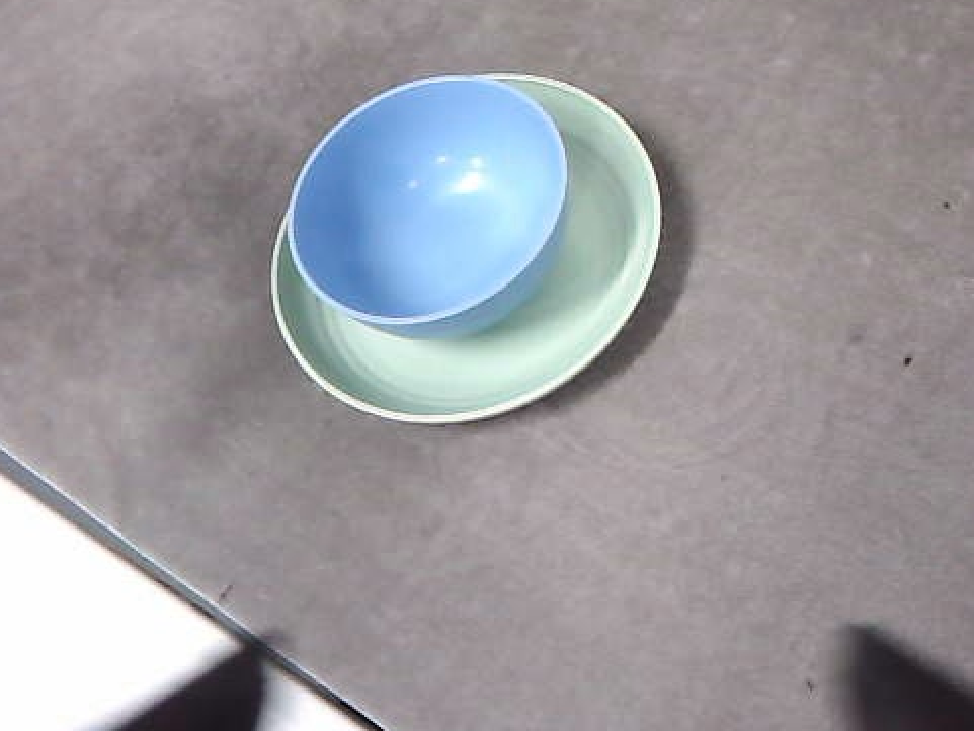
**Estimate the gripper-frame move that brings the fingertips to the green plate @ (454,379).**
Left by 5.1 cm, down by 6.2 cm and forward by 31.7 cm

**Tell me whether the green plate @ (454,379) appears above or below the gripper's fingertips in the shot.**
Above

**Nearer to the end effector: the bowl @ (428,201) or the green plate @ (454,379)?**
The green plate

